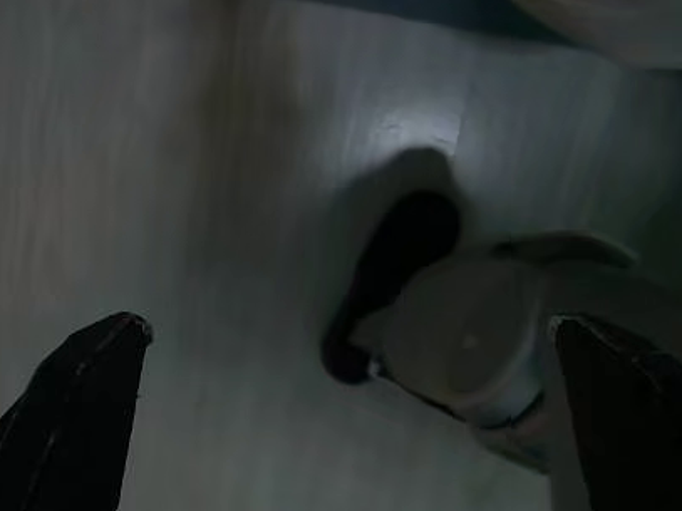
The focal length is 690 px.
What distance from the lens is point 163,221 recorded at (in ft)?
1.99

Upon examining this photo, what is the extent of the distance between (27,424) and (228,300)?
1.850ft

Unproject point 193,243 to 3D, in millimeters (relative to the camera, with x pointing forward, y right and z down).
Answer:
(622, -135, -11)

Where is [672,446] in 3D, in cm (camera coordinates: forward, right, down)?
(8.2, 3.9, 2.2)

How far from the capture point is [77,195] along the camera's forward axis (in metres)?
0.58

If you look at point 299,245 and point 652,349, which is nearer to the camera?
point 652,349

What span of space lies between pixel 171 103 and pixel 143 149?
4.7 cm

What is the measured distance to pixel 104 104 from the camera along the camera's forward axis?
1.852ft

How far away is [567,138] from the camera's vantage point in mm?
595

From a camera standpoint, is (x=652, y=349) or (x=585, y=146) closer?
(x=652, y=349)

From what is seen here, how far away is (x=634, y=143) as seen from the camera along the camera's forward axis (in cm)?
59.6

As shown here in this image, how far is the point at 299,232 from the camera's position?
61.9cm

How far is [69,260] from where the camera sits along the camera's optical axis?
0.60m

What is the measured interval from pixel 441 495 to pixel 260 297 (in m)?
0.27

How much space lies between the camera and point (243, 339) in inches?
25.13

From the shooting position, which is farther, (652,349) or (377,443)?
(377,443)

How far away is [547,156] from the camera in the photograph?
1.963 feet

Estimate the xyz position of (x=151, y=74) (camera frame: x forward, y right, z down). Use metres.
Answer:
(0.563, -0.157, -0.150)

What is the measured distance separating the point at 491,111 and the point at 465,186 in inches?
2.66

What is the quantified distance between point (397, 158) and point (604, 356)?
1.683ft

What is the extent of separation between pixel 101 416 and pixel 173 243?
0.54 meters
